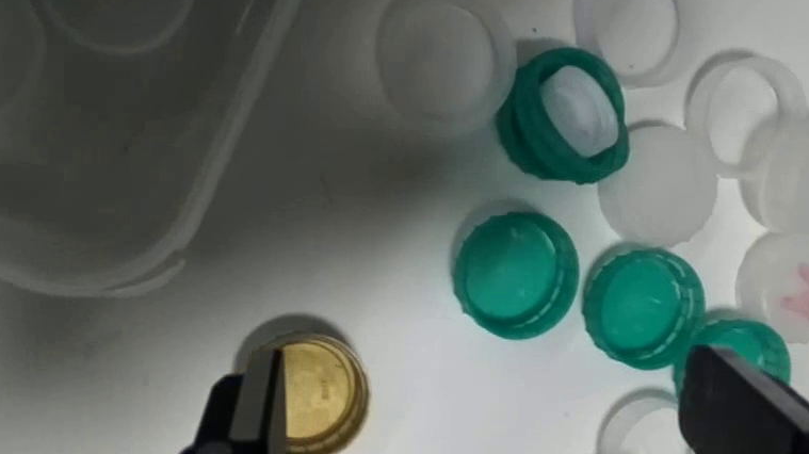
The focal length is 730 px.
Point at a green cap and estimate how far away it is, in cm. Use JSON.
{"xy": [517, 266], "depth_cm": 23.6}
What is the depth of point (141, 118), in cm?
20.4
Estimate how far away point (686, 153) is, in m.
0.240
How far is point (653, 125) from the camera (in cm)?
24.3
